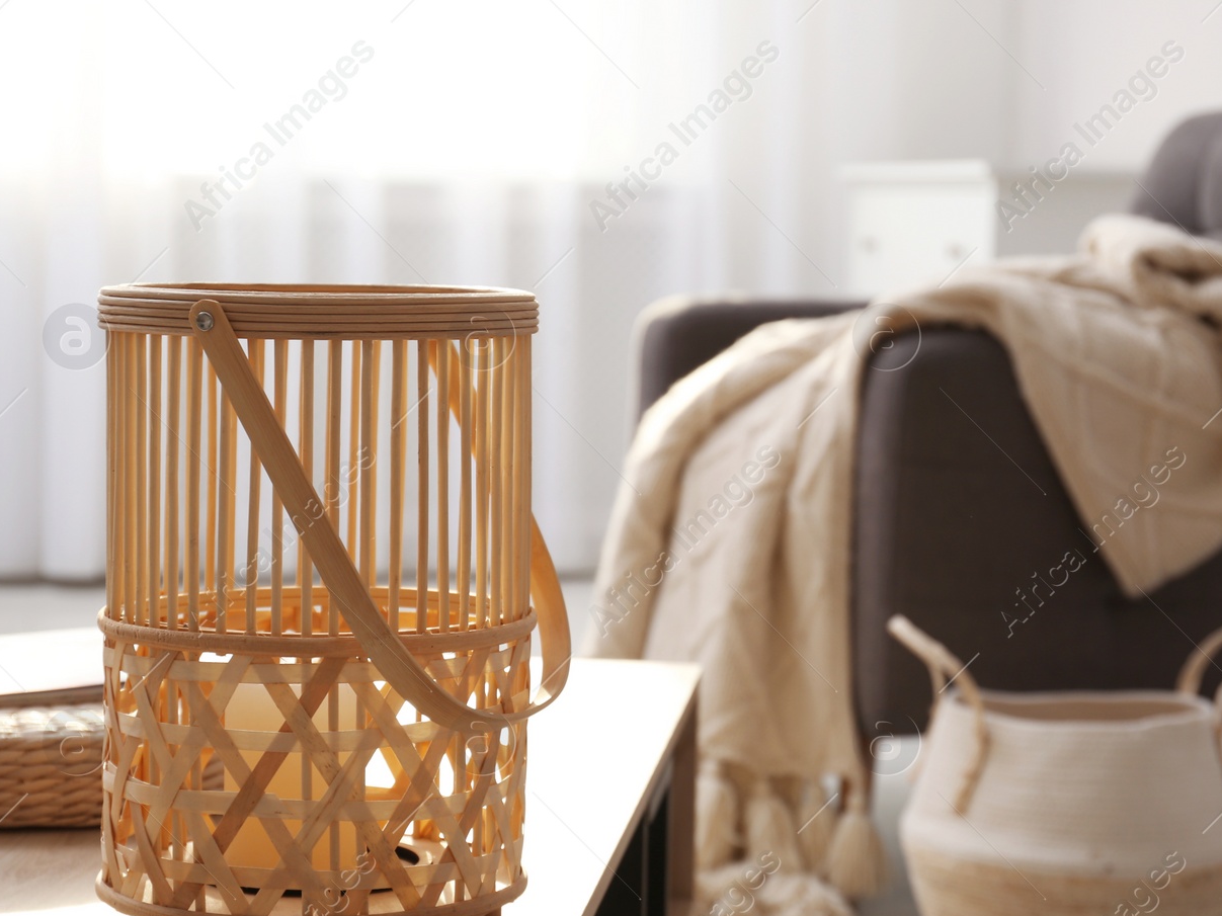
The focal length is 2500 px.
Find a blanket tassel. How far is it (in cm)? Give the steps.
Pixel: (857, 850)
Edges: (854, 784), (859, 899)
Size in pixels = √((859 − 854)² + (899 − 784)²) = 115 px
Real size ≈ 10.9 cm
Depth = focal length × real size ÷ size in pixels = 2500 × 10.9 ÷ 115 = 237.0 cm
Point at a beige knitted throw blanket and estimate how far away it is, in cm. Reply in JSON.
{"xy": [781, 513], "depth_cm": 239.9}
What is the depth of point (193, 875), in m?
1.394
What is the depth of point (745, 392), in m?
2.502
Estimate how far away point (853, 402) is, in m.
2.346
